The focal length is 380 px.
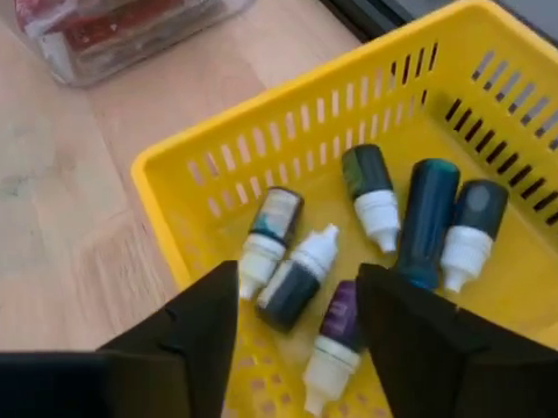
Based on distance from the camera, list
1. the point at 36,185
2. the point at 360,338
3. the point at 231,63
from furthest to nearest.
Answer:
the point at 231,63
the point at 36,185
the point at 360,338

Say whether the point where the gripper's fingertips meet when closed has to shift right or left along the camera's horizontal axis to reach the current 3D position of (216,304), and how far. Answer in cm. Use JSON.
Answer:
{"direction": "left", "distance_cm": 1.8}

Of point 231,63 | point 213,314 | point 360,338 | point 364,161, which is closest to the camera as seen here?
point 213,314

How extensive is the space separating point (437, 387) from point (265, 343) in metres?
0.088

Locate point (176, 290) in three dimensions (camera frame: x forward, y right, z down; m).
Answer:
(0.162, -0.045, 0.036)

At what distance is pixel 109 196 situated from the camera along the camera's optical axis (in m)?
0.187

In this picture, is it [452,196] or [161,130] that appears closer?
[452,196]

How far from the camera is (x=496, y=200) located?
0.485ft

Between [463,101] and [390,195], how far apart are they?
57mm

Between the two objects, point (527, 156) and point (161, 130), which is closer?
point (527, 156)

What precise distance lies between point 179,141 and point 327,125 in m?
0.063

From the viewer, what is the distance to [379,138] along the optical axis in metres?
0.182

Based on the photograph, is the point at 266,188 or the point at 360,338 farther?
the point at 266,188

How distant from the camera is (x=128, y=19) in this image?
21.6cm

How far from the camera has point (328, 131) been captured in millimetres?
159

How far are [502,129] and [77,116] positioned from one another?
218 millimetres

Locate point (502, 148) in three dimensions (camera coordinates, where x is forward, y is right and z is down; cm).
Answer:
(16.3, 9.4, -2.6)

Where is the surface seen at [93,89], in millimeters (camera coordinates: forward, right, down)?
(222, -113, -73)

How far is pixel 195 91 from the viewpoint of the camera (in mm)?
215

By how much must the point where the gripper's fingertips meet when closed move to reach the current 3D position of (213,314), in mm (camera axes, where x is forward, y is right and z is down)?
(-37, -18, 1)

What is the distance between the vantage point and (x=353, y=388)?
14.0cm

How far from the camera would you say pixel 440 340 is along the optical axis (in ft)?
0.215

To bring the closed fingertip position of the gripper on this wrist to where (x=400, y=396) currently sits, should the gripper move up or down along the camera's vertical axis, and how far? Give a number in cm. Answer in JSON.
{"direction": "down", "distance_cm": 2.1}

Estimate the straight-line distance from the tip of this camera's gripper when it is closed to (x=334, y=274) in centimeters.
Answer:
5.3

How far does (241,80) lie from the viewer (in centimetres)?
21.6

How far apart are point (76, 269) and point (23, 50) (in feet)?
0.570

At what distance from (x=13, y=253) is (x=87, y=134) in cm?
7.5
